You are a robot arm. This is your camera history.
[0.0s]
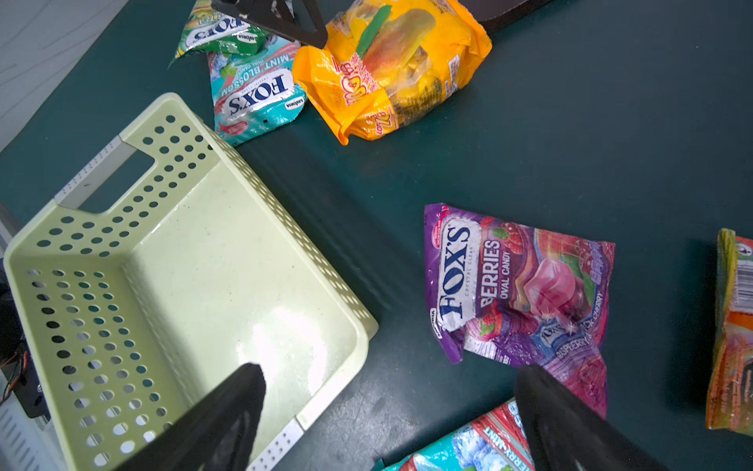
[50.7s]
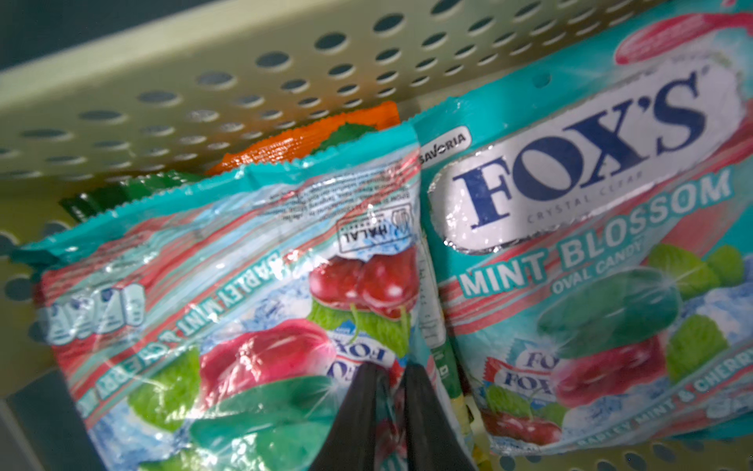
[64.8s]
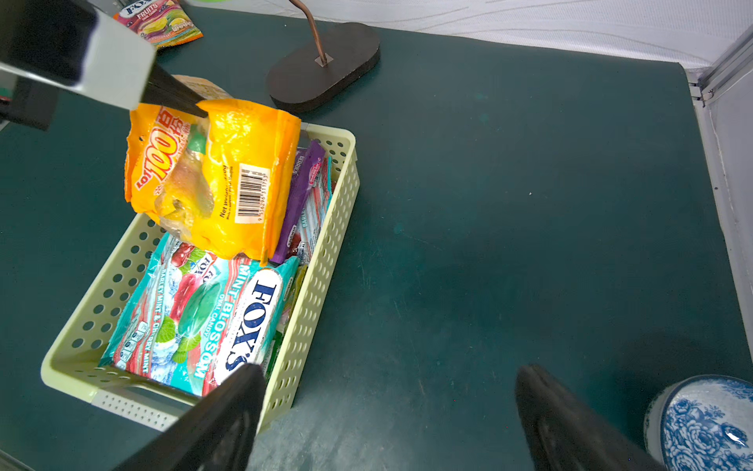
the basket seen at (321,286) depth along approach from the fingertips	18 cm
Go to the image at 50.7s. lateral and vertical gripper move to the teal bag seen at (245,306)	left 5 cm / up 2 cm
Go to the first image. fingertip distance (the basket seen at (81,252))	38 cm
